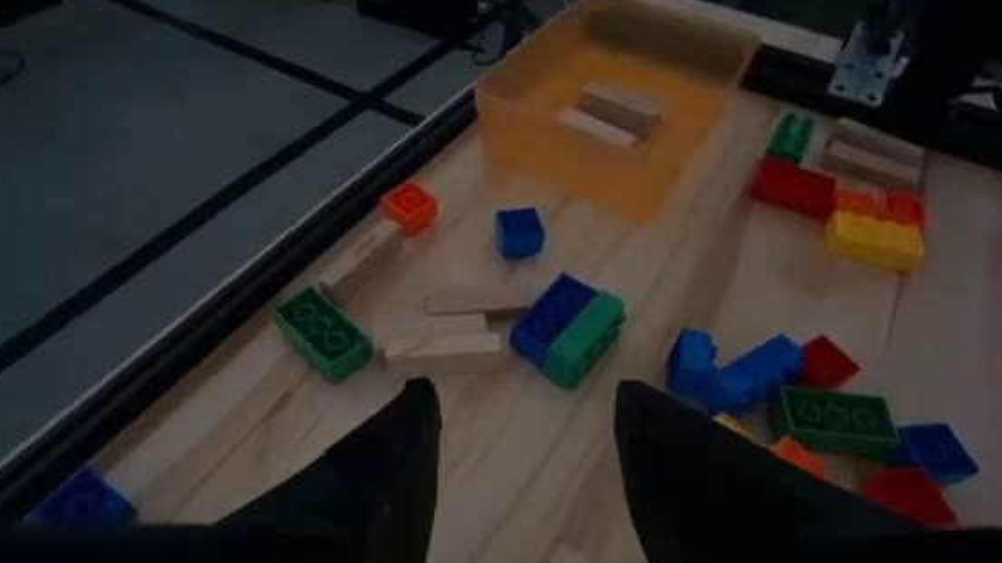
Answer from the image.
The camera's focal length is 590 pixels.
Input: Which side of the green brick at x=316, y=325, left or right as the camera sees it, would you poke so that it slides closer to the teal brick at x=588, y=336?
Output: left
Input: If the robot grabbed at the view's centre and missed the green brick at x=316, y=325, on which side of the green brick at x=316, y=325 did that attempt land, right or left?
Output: right
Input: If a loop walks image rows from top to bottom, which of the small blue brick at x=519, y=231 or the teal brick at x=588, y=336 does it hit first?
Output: the small blue brick
